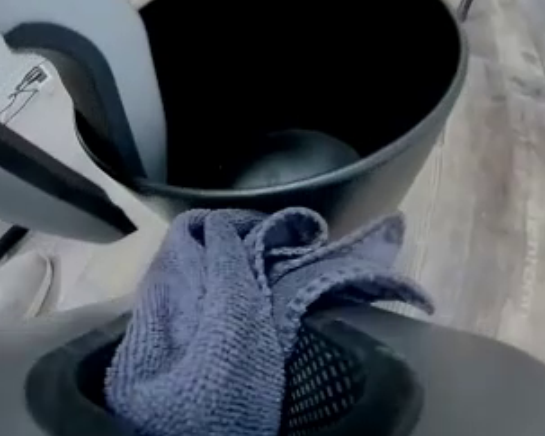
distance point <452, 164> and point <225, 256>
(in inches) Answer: Around 14.6 inches, point to point.
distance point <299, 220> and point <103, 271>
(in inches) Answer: Around 14.5 inches, point to point.
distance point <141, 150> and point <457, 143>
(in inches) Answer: Around 16.2 inches, point to point.
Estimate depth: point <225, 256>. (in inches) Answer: I'd estimate 3.3 inches.
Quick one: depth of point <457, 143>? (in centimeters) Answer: That's 34.9 centimeters.
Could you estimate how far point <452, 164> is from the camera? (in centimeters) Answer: Depth: 34.0 centimeters.
